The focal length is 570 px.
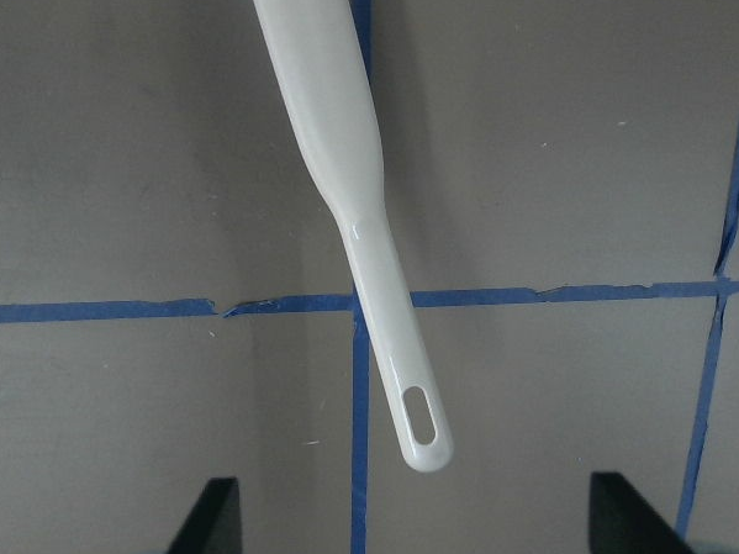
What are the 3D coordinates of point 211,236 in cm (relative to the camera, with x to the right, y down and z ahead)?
(-8.5, -2.2, 30.9)

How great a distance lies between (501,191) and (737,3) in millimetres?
167

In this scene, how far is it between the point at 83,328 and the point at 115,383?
35 mm

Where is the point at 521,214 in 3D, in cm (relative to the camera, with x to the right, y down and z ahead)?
(8.8, -3.6, 33.2)

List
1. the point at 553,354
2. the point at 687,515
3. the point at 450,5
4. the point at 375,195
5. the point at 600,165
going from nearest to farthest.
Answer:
the point at 375,195 → the point at 450,5 → the point at 600,165 → the point at 553,354 → the point at 687,515

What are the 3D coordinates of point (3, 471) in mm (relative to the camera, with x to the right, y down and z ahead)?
(-209, 111, 323)

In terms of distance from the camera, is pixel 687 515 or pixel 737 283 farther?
pixel 687 515

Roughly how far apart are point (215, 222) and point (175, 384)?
0.10 metres

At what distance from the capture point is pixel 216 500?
131 millimetres

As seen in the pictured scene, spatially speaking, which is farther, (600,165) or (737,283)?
(737,283)

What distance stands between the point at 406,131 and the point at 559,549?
30.4 centimetres

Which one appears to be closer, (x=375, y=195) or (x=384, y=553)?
(x=375, y=195)

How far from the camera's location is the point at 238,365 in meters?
0.33

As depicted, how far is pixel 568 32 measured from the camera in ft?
1.01

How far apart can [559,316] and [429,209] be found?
0.11m

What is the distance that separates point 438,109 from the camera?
30.9 cm

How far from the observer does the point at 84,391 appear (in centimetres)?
31.9

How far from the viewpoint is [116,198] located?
29.6 cm

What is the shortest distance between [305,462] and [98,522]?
0.13 m

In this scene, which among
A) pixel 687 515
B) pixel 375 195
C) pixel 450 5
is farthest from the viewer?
pixel 687 515

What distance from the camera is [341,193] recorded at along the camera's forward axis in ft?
0.85

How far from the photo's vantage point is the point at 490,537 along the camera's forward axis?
386mm

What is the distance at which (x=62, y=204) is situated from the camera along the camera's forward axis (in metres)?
0.29
